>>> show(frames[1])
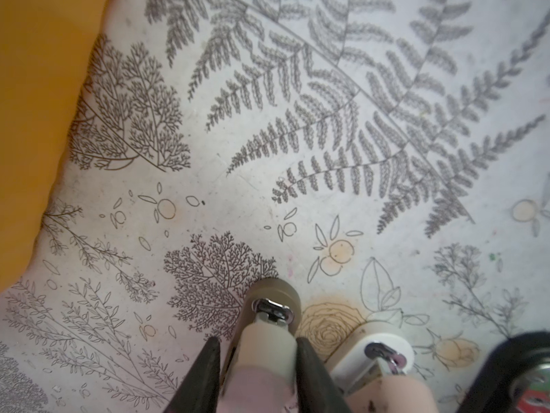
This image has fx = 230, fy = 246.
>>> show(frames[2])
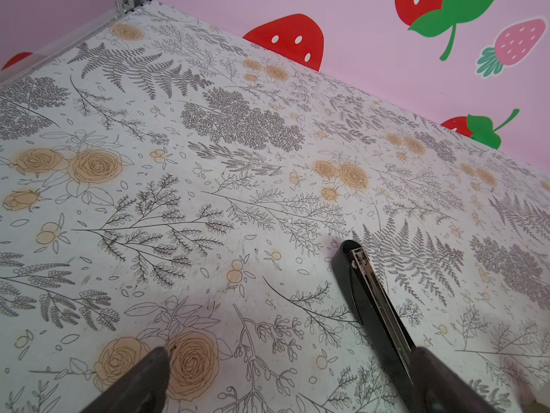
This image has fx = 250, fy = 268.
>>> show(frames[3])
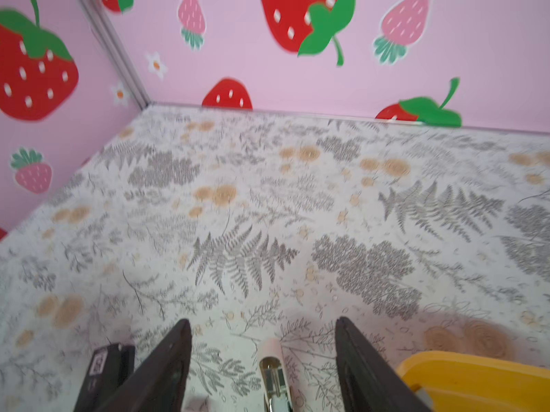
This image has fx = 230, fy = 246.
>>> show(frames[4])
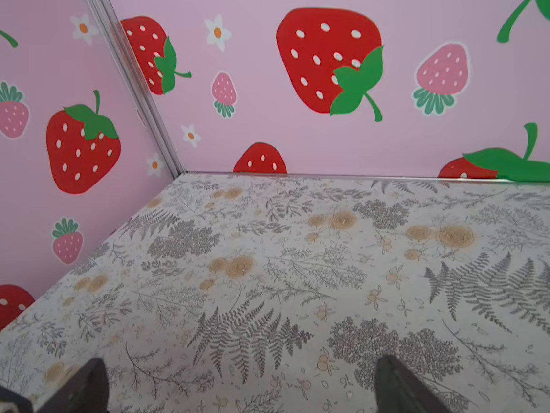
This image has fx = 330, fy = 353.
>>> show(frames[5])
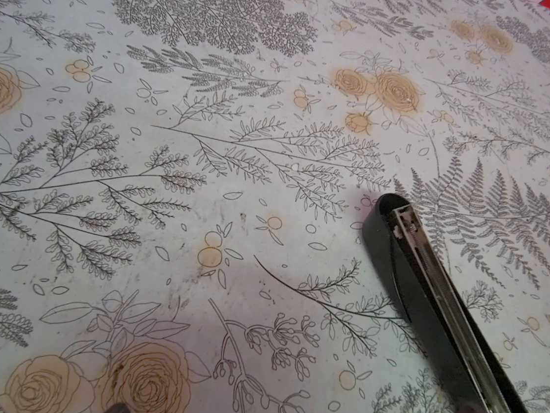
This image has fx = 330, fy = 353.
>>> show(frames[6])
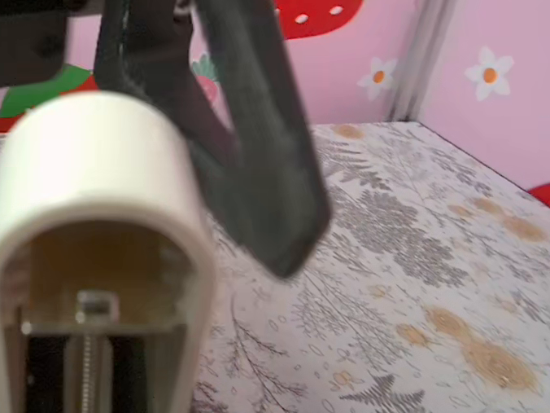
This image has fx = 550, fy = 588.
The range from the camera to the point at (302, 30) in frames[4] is 54.1 cm.
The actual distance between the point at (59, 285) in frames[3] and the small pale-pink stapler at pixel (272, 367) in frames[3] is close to 35.0 cm.
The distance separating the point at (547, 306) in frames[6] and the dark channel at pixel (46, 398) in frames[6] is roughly 55.8 cm.
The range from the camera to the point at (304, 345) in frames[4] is 37.4 cm.
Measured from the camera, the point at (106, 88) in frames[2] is 30.0 cm away.
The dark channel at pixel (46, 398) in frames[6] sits 6.7 cm from the camera.
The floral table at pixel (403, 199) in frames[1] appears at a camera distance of 9.5 cm.
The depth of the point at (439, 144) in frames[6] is 81.9 cm.
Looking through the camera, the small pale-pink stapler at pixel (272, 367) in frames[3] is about 19.4 cm away.
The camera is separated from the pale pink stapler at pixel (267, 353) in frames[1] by 7.2 cm.
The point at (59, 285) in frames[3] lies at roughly 33.2 cm from the camera.
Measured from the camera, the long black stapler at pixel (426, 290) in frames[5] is 16.6 cm away.
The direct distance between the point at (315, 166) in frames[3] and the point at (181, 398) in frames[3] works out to 37.1 cm.
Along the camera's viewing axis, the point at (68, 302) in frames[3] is 31.5 cm out.
